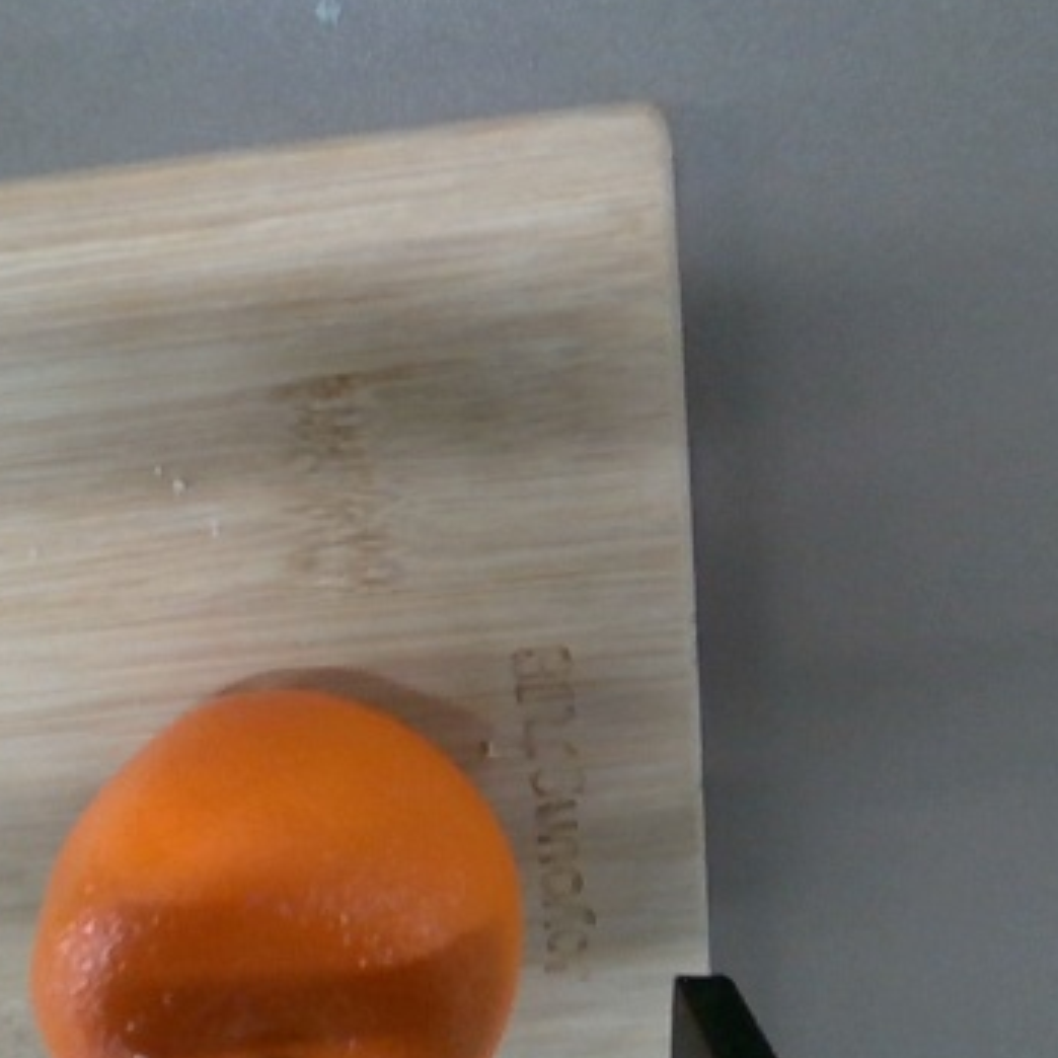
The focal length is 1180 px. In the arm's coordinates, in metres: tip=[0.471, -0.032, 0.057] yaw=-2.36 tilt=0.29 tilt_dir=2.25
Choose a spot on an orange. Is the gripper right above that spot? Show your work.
Orange: pixel (281, 937)
Where the gripper would land: (328, 1002)
Offset right in the picture ≈ -0.005 m
Offset up in the picture ≈ 0.013 m
Picture right, in the arm's axes = (cos(yaw), sin(yaw)) = (cos(-2.36), sin(-2.36)) = (-0.710, -0.704)
Picture up, in the arm's axes = (-sin(yaw), cos(yaw)) = (0.704, -0.710)
Move = offset right × picture right + offset up × picture up = -0.005 × (-0.710, -0.704) + 0.013 × (0.704, -0.710) = (0.013, -0.006) m
Target = tip + move = (0.471, -0.032) + (0.013, -0.006) = (0.484, -0.038) m
Distance to move = √(0.013² + (-0.006)²) = 0.014 m
Lined up (within 0.02 m)? 0.014 < 0.02, so yes
